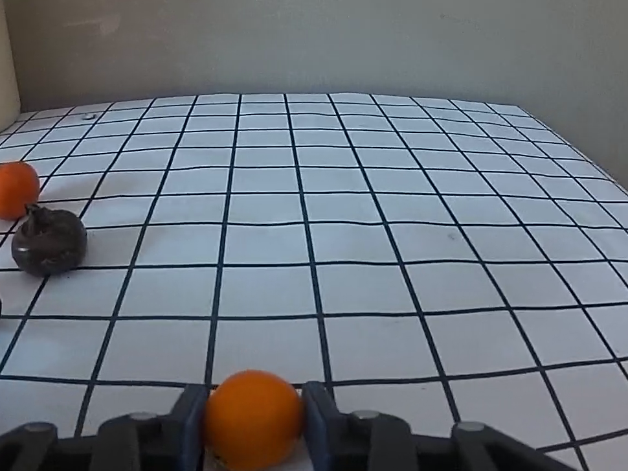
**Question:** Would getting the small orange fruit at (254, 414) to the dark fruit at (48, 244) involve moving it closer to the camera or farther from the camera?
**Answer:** farther

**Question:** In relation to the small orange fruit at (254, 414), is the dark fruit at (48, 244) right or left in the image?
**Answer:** left

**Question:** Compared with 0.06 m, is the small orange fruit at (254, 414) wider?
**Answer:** No

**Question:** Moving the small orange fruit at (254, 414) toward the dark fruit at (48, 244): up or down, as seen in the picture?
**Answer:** up

